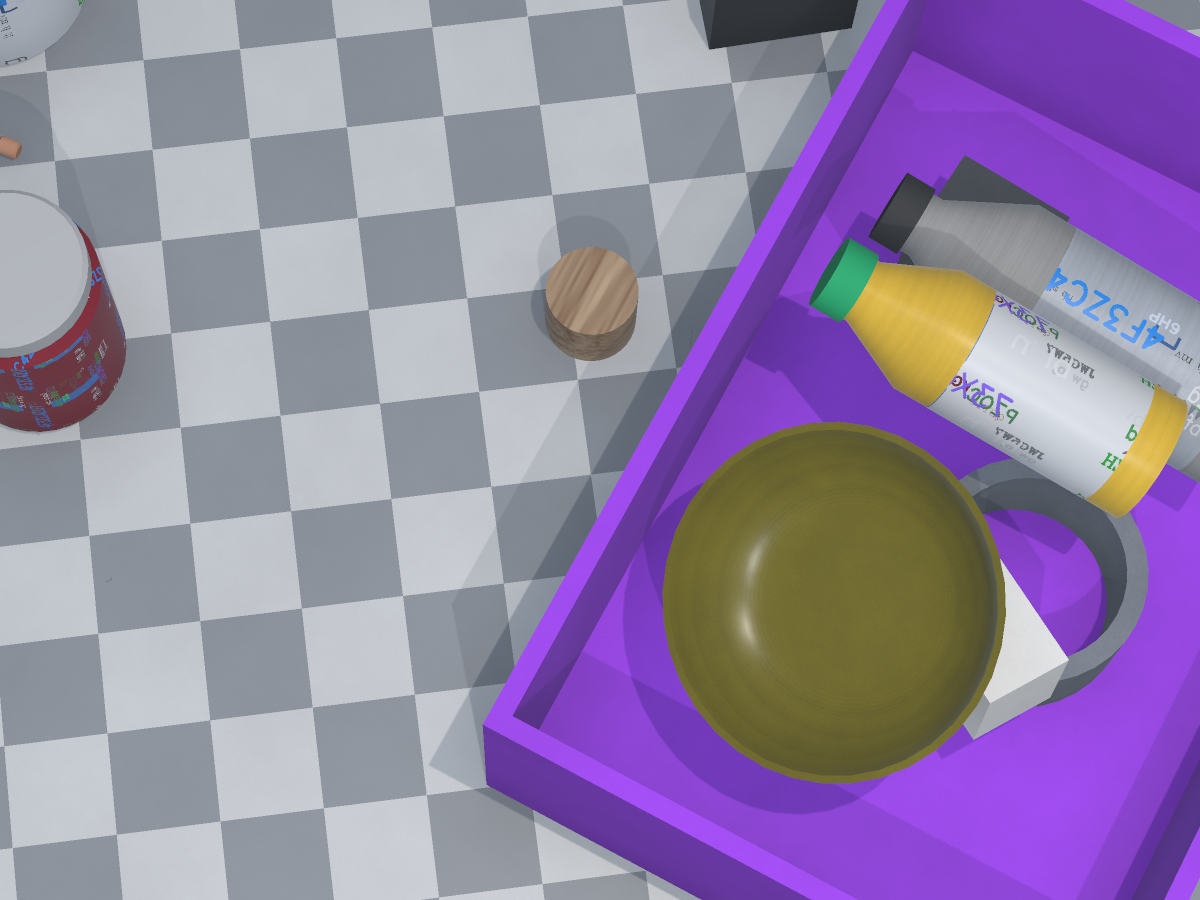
- What's the depth of the cylinder at column 591, row 303 in this frame? (in meters) Digits only.
= 1.35
- Depth to the bottle at column 1006, row 375, please. (in meters) Digits only.
= 1.22
- From where this photo was taken, how far away is the bowl at column 834, row 602? (in meters) Digits only.
= 1.26
- What depth does the camera see the spot at pixel column 1018, row 244 at? (in meters) Digits only.
= 1.27
